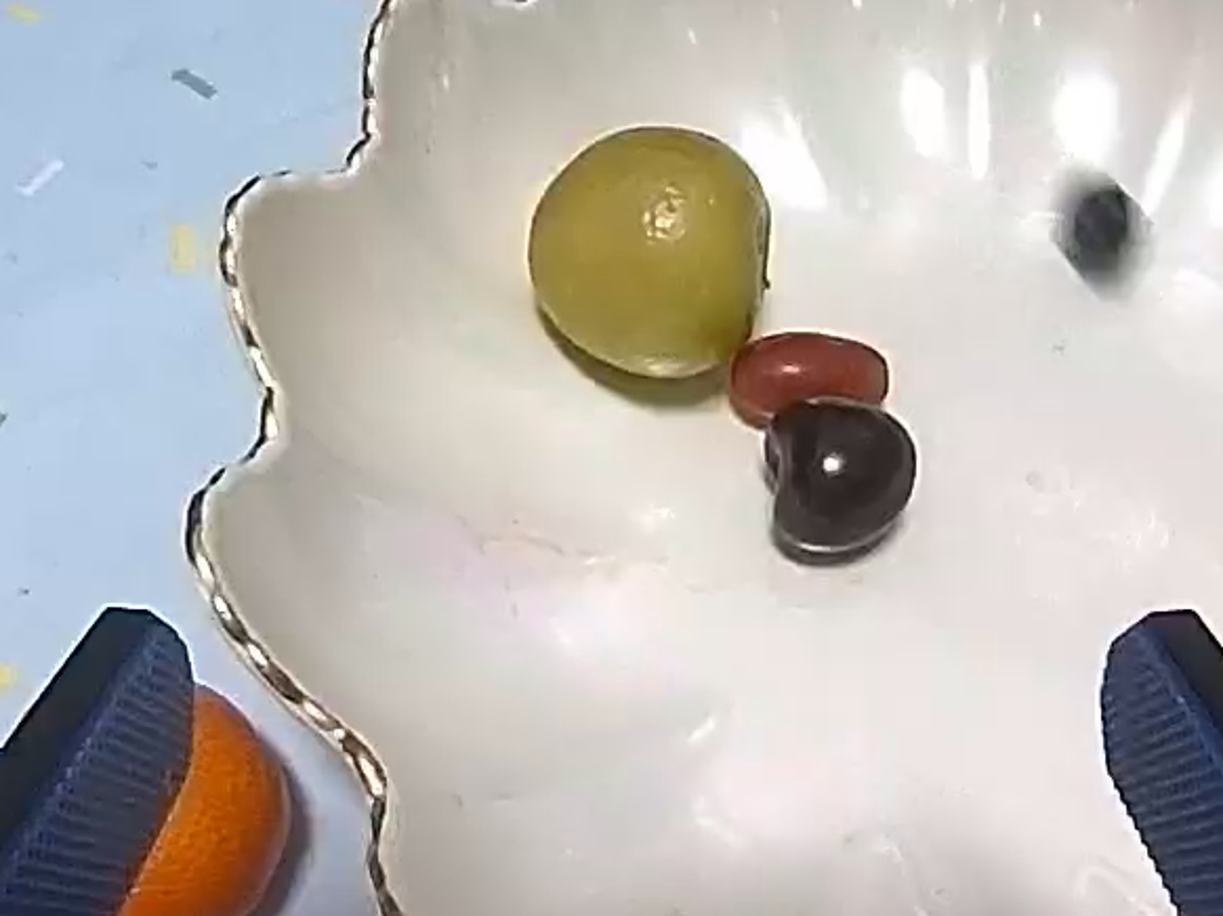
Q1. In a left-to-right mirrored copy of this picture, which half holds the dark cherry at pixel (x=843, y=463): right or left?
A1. left

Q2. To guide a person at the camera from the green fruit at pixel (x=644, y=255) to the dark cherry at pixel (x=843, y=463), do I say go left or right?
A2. right

